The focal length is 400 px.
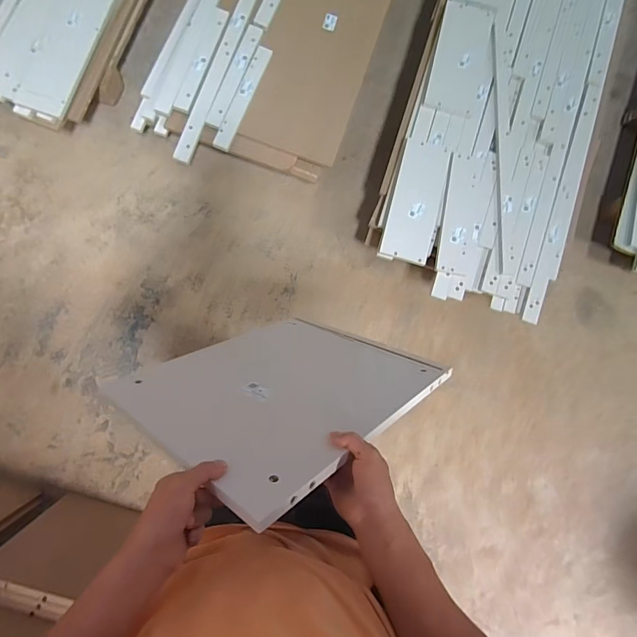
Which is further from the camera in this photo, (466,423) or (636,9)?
(636,9)

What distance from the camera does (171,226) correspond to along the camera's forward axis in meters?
1.450

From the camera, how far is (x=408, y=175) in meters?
1.323

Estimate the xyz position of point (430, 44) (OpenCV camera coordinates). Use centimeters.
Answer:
(39.2, -96.8, 146.2)

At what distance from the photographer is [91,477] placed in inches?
52.63

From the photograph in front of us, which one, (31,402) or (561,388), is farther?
(561,388)

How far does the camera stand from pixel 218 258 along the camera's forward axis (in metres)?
1.469

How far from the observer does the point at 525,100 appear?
1.453 m

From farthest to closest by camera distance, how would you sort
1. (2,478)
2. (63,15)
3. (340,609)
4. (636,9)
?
(636,9) → (2,478) → (63,15) → (340,609)

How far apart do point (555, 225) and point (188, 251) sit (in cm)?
127.0

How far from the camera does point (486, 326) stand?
1.525 meters

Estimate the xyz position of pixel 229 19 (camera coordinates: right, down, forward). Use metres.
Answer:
(-0.297, -0.993, 1.352)

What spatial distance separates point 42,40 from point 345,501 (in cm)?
160.8

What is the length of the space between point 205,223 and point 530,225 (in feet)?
3.691

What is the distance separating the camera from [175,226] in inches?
57.09

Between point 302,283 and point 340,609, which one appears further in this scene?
point 302,283

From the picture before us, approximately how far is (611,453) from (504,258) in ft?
2.834

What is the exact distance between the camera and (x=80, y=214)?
4.627 feet

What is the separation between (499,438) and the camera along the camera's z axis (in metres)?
1.478

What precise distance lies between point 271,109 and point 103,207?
2.255 feet

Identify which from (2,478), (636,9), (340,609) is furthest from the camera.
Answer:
(636,9)

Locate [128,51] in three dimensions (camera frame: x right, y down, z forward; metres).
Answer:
(-0.686, -0.962, 1.450)

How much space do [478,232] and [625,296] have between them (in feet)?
2.553
